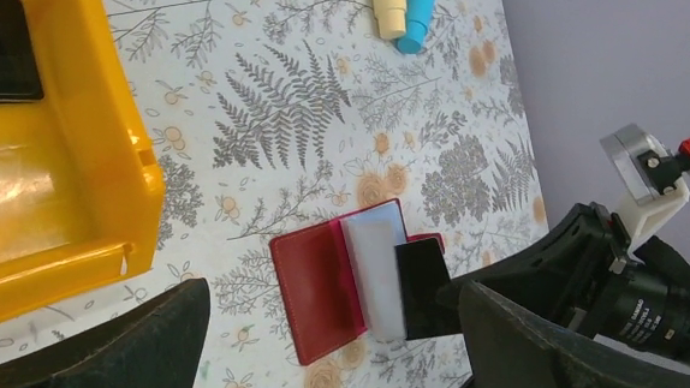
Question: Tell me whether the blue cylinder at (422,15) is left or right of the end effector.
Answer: Right

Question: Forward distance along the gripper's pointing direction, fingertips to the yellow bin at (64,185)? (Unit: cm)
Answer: 10.4 cm

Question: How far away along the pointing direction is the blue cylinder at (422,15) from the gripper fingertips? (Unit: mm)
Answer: 385 mm

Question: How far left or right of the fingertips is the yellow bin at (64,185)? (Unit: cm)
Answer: Left: 15.1 cm

